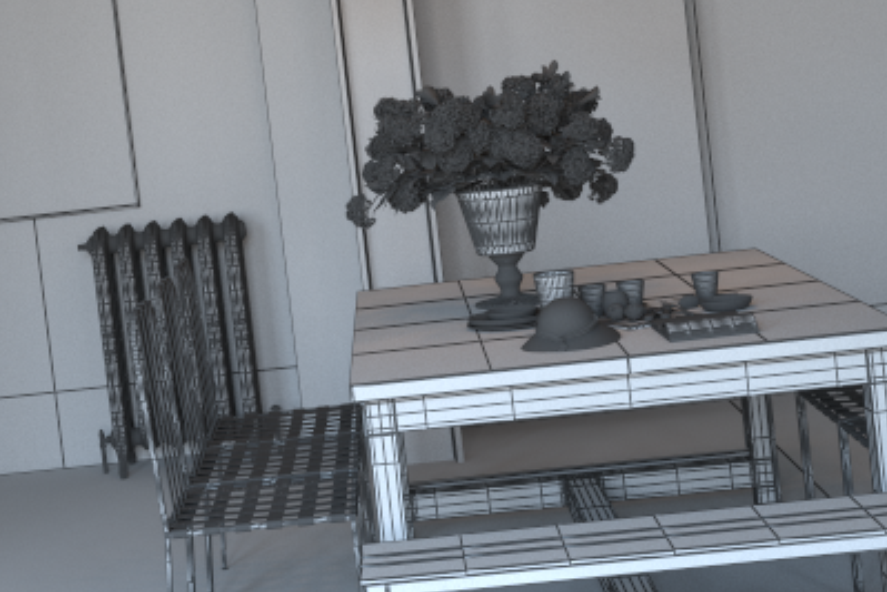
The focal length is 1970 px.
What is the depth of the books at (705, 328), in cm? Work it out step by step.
Opposite edges: (654, 329), (758, 324)
Real size ≈ 24.2 cm
Size in pixels = √((758 − 654)² + (329 − 324)²) = 104 px
Depth = focal length × real size / size in pixels = 1970 × 24.2 / 104 = 458.4 cm
